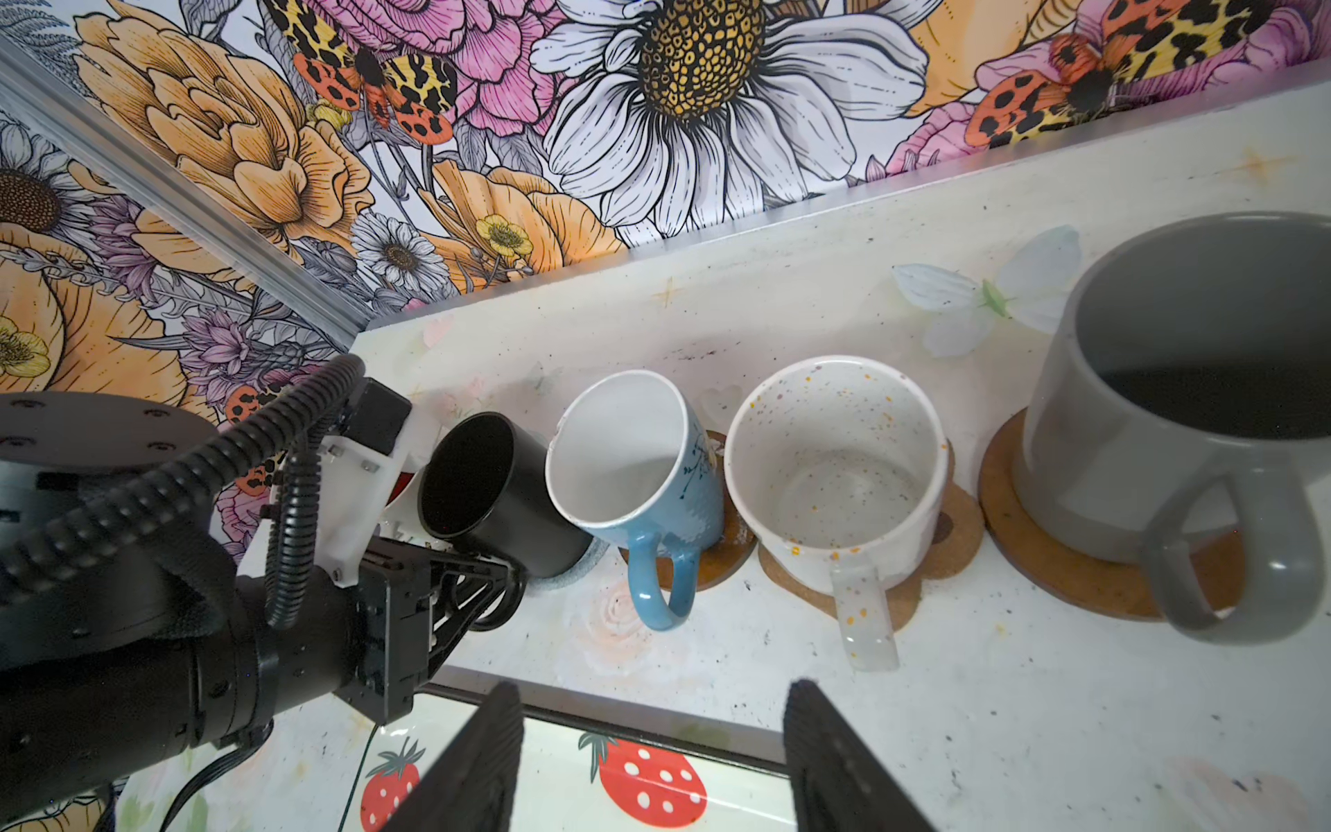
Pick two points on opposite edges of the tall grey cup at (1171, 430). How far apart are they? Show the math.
Real span ≈ 13.3 cm
Edges: (1171, 224), (1171, 623)
Span in the image = 623 - 224 = 399 px
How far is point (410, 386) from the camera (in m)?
0.572
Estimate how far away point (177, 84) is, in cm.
46.0
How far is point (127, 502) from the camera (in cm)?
11.5
